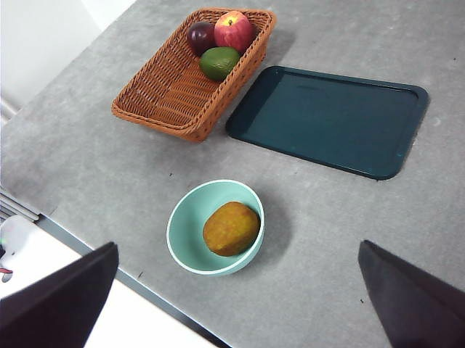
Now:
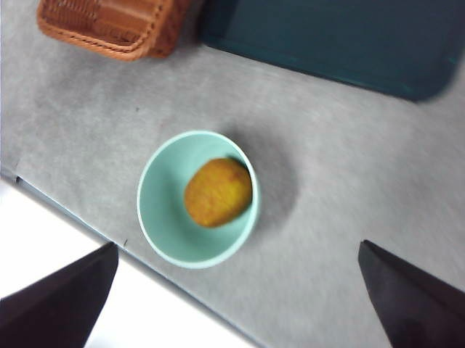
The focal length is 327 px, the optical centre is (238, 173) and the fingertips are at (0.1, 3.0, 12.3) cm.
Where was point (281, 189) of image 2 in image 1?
[278, 233]
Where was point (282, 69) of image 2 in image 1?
[284, 155]
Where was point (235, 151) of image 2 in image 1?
[249, 195]
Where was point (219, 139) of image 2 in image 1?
[239, 186]
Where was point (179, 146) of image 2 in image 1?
[206, 191]
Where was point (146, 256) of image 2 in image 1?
[157, 285]
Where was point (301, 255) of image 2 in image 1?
[292, 283]
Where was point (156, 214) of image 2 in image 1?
[179, 240]
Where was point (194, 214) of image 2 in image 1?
[210, 239]
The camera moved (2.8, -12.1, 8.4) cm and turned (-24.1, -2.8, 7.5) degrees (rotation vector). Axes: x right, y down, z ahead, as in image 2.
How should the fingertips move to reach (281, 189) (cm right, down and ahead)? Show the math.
In image 1: (278, 233)
Lens distortion: small
Corrected for the turn = (278, 233) rotated by (24.1, 2.8, -7.5) degrees = (294, 86)
Parallax in y = 86 - 189 = -103 px
Pixels from centre = 86 - 173 = -87 px
Depth = (focal length · move down - pixels from centre · move ahead) / parallax = (327 · (-12.1) - (-87) · 8.4) / (-103) = (-3956.7 - (-730.8)) / (-103) = -3225.9 / (-103) = 31.3 cm
Right of the camera = (x - centre x) · depth / focal length = (281 - 238) · 31.3 / 327 = 4.1 cm
Down from the camera = (y - centre y) · depth / focal length = (189 - 173) · 31.3 / 327 = 1.5 cm
From the fingertips = (right, down, depth) - fingertips = (4.1, 1.5, 31.3) - (0.1, 3.0, 12.3) = (4.0, -1.5, 19.0) cm
Would the fingertips close on that exact spot? no
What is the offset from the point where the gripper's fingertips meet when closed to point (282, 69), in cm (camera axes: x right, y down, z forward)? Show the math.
In image 1: (284, 155)
Lens distortion: small
Corrected for the turn = (284, 155) rotated by (24.1, 2.8, -7.5) degrees = (295, -4)
Parallax in y = -4 - 69 = -73 px
Pixels from centre = -4 - 173 = -177 px
Depth = (focal length · move down - pixels from centre · move ahead) / parallax = (327 · (-12.1) - (-177) · 8.4) / (-73) = (-3956.7 - (-1486.8)) / (-73) = -2469.9 / (-73) = 33.8 cm
Right of the camera = (x - centre x) · depth / focal length = (282 - 238) · 33.8 / 327 = 4.5 cm
Down from the camera = (y - centre y) · depth / focal length = (69 - 173) · 33.8 / 327 = -10.7 cm
From the fingertips = (right, down, depth) - fingertips = (4.5, -10.7, 33.8) - (0.1, 3.0, 12.3) = (4.4, -13.7, 21.5) cm
Would the fingertips close on that exact spot? no
